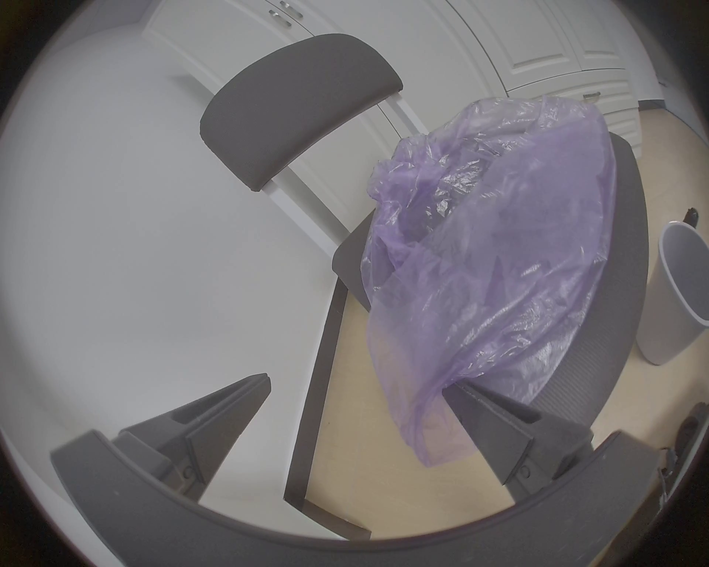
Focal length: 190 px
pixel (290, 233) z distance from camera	33.8 inches.
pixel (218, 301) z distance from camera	20.2 inches.
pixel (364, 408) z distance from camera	22.4 inches.
